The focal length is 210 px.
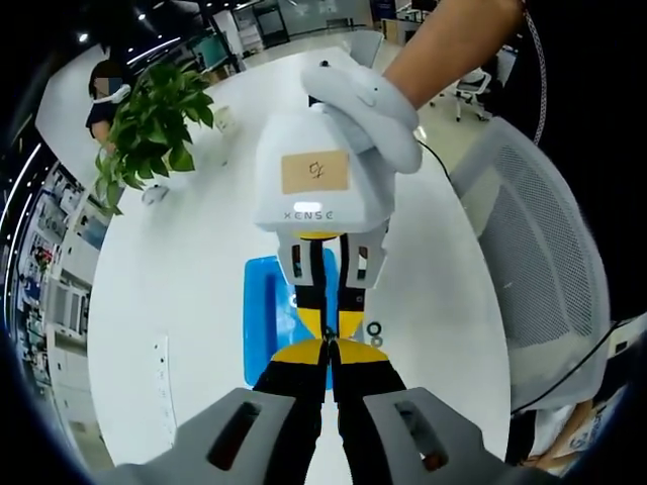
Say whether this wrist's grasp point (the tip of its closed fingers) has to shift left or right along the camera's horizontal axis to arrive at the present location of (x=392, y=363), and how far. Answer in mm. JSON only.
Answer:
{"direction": "right", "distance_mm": 80}

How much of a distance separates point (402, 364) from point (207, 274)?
0.348m

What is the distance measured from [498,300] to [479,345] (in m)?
0.139

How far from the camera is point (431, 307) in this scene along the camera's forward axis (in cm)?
25.5

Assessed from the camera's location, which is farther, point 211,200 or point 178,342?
point 211,200

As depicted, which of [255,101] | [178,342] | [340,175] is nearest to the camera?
[340,175]

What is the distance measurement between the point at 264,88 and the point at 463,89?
164.6 centimetres

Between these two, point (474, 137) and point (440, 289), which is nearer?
point (440, 289)

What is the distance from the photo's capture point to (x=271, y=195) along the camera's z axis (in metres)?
0.078

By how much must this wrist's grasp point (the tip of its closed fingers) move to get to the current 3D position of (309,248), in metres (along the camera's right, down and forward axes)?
(-0.017, -0.055, 0.043)

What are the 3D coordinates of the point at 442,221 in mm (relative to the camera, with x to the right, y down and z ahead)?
(184, -34, 308)

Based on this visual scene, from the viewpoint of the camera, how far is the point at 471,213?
340 millimetres

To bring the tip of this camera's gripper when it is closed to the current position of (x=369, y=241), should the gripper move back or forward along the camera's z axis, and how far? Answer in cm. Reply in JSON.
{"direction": "forward", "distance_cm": 3.3}

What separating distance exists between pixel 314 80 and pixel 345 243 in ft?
0.368

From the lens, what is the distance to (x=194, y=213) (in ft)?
1.386

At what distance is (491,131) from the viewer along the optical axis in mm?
228

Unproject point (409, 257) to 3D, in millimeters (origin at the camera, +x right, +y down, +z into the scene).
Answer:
(119, 20, 293)

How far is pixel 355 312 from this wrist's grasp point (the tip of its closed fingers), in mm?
55

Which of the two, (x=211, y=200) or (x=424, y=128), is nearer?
(x=211, y=200)

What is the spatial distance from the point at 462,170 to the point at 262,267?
1.220ft

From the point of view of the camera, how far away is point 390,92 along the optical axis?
0.057 m

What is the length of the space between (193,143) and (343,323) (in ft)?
2.588

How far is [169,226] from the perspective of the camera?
0.427 meters

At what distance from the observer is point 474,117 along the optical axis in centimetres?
148.1

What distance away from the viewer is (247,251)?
13.69 inches

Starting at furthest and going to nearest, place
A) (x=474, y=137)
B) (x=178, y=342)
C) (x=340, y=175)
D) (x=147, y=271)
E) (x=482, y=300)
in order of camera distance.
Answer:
(x=474, y=137) > (x=147, y=271) > (x=178, y=342) > (x=482, y=300) > (x=340, y=175)

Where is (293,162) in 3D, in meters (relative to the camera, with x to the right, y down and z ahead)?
(-0.013, -0.030, 0.075)
